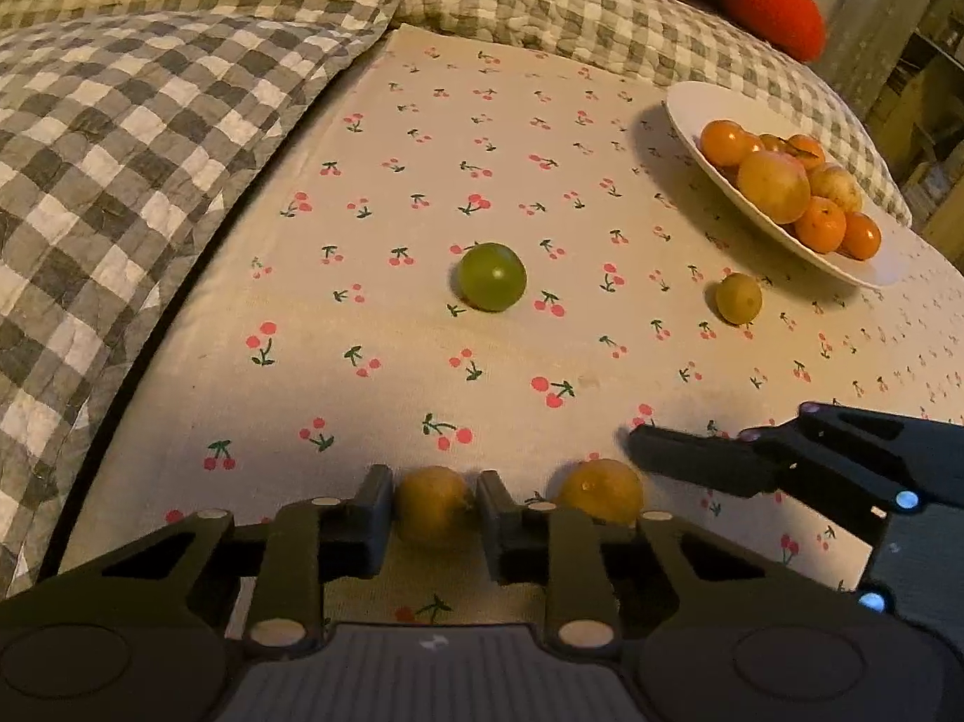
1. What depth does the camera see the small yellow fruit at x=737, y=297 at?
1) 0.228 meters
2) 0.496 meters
1)
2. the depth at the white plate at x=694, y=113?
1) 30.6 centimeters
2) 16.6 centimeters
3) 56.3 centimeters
1)
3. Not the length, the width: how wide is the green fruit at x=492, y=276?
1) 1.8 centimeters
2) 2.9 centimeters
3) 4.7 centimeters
2)
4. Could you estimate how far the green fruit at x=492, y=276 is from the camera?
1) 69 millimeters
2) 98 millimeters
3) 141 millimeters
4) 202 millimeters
4)
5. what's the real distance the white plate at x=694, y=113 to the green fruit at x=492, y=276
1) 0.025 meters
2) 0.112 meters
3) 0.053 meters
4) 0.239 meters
4)
